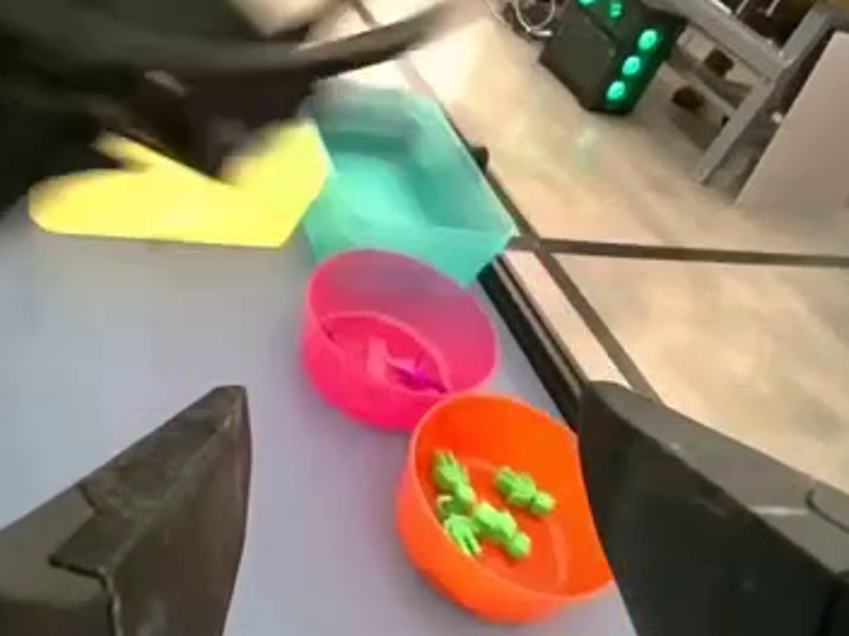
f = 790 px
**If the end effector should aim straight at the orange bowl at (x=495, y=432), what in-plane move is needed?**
right: 78 mm and down: 170 mm

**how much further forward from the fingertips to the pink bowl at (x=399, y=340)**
~363 mm

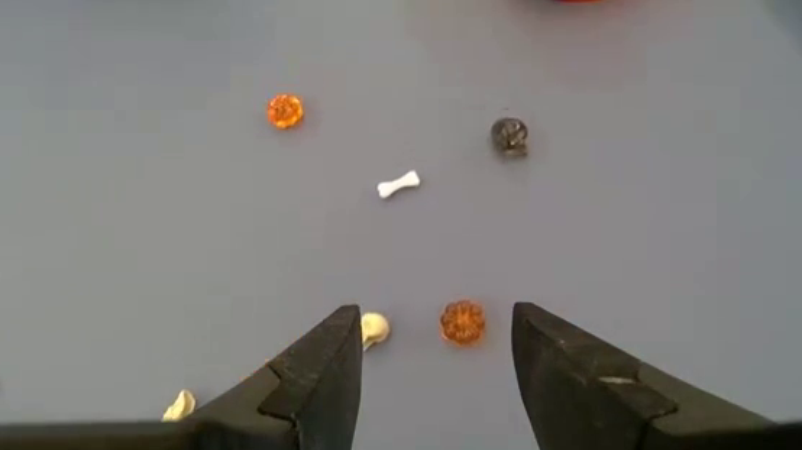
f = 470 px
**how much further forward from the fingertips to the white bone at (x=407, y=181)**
~179 mm

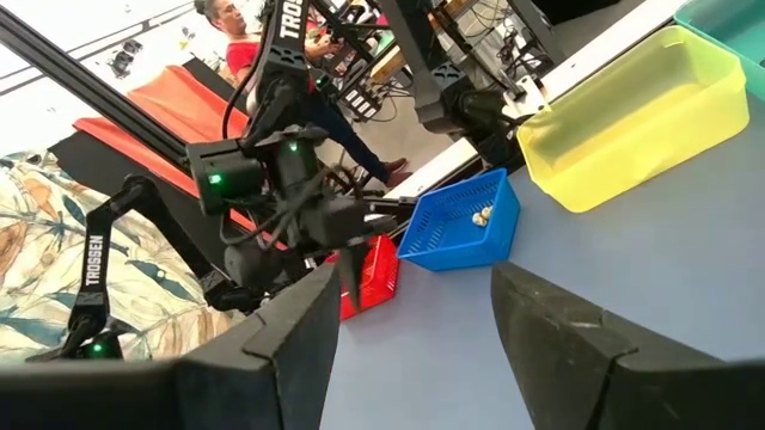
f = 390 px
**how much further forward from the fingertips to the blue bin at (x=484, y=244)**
~293 mm

